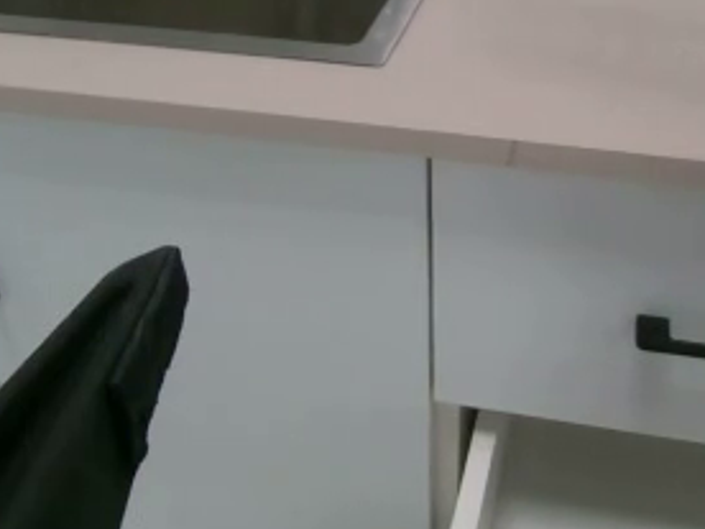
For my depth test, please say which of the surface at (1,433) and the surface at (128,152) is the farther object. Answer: The surface at (128,152).
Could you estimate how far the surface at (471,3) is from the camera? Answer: 23.6 in.
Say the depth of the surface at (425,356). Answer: 22.9 in.
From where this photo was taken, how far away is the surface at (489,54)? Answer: 20.8 in.
